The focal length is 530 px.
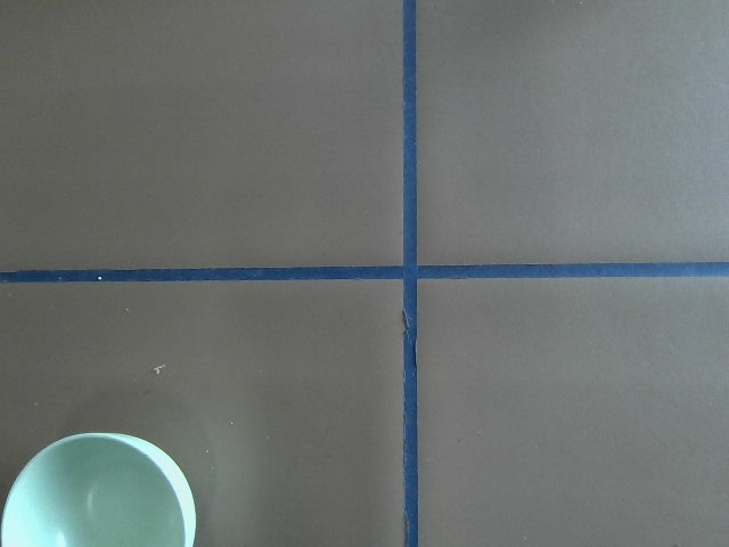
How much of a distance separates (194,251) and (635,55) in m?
0.371

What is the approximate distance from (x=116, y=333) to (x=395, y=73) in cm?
30.4

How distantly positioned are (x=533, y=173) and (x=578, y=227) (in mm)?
52

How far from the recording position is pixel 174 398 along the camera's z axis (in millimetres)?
415

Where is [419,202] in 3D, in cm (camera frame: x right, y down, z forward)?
(4.1, -5.4, 40.5)

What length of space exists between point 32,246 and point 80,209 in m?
0.052

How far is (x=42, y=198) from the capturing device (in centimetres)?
44.0

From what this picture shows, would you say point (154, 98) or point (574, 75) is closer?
point (574, 75)

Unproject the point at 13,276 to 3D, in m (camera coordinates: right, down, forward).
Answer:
(-0.294, 0.004, 0.438)

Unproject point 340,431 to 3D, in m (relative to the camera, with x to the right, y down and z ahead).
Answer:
(-0.020, 0.121, 0.399)

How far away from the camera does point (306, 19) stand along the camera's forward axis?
426 millimetres

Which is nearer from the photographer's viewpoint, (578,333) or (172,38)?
(578,333)

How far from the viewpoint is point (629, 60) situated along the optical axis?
0.396 meters

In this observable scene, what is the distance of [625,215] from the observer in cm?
38.8

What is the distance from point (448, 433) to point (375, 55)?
29.8cm

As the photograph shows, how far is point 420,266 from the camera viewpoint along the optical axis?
0.402 meters

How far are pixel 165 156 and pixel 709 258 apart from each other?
1.388ft

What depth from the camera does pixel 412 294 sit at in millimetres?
401

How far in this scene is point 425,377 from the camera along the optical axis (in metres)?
0.395

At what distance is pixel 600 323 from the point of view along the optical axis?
38.4 cm

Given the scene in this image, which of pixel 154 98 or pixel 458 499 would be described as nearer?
pixel 458 499
